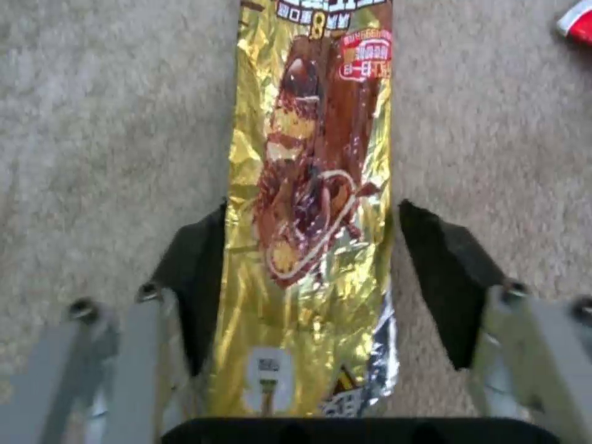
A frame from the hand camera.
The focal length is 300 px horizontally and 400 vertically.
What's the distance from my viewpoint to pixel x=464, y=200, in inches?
About 5.6 inches.

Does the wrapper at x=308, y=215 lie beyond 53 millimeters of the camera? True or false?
True.

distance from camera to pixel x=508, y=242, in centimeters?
About 14.2 centimeters.

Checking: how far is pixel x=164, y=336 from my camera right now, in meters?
About 0.075 meters.

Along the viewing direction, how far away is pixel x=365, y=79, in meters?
About 0.129 meters.

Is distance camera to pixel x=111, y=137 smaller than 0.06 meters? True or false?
False.

